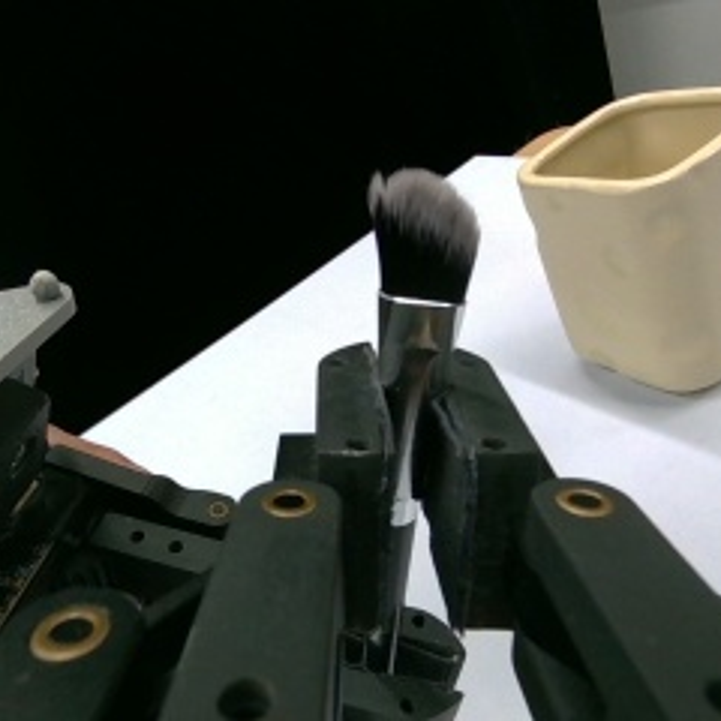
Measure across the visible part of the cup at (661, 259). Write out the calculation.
Physical size ~ 13.4 cm
Endpoints: (643, 96), (676, 391)
Size in the image = sqrt((676 - 643)**2 + (391 - 96)**2) = 297 px
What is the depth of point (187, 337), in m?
1.134
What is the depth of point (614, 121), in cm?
30.0
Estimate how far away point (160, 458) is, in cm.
44.0
